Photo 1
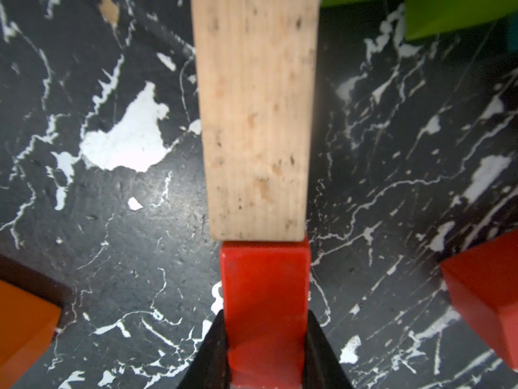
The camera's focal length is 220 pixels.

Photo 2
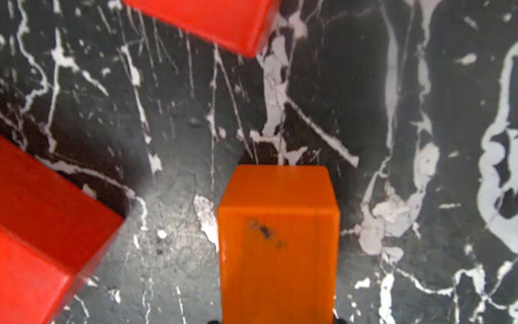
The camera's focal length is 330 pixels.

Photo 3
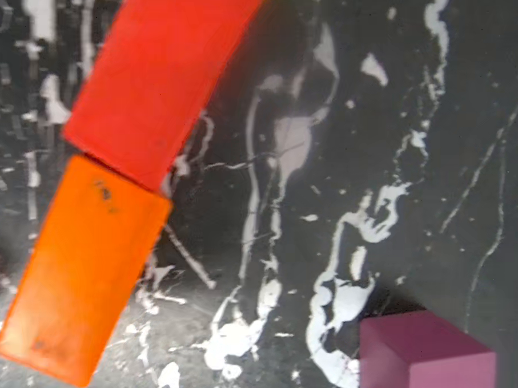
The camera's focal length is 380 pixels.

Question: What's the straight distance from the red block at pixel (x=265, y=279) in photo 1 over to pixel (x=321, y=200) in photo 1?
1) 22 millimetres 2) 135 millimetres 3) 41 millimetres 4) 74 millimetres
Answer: 3

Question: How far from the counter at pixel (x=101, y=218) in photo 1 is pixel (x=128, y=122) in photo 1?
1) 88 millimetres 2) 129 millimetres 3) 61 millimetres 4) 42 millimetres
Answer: 4

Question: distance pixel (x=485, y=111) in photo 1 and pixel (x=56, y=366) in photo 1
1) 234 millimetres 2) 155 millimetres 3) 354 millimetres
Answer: 1

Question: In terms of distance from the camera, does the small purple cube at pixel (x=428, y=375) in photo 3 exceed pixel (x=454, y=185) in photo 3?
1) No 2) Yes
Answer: 1

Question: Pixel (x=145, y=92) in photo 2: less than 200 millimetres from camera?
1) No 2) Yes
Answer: 2

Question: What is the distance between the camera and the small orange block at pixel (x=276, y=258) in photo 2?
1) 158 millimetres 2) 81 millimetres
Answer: 2

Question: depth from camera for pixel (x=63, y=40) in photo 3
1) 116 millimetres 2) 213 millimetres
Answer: 1

